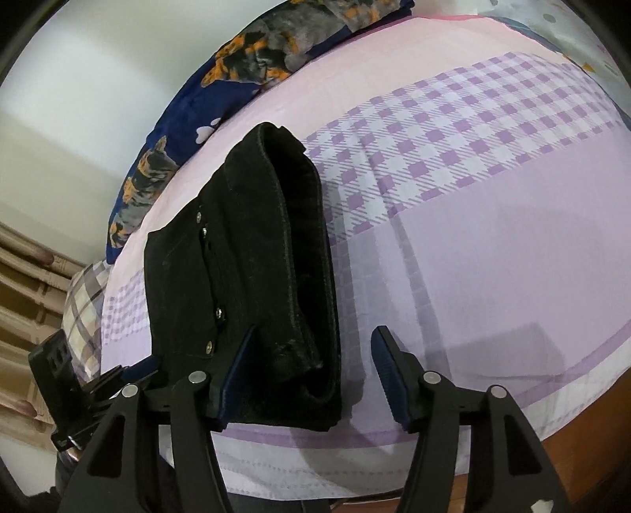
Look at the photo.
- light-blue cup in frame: No
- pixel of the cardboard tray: No cardboard tray visible
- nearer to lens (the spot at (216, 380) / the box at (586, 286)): Not visible
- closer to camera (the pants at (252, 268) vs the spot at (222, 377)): The spot at (222, 377)
